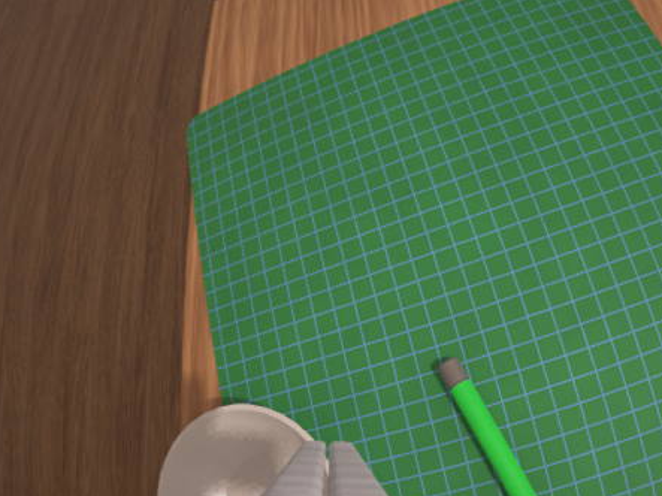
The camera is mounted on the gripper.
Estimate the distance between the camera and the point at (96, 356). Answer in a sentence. It's about 151.3 cm away.
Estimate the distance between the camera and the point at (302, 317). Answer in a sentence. It's about 31.7 cm away.
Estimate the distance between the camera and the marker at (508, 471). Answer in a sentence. It's about 23.5 cm away.
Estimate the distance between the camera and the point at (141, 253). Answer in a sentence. It's about 156.8 cm away.
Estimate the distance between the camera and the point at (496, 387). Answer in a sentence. It's about 26.2 cm away.
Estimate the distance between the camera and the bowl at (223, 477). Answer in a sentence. It's about 29.4 cm away.
